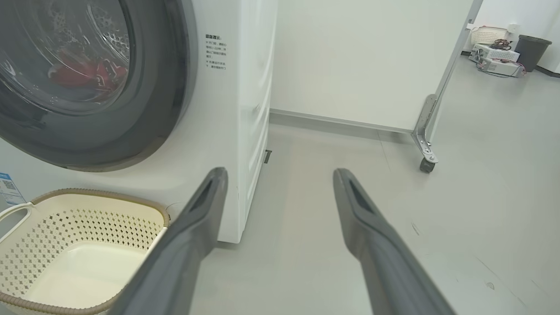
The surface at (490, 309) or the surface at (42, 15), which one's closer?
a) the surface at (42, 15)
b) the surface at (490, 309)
a
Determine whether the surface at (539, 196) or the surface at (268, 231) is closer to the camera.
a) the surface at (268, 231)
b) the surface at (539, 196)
a
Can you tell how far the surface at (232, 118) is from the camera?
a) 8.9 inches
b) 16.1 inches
b
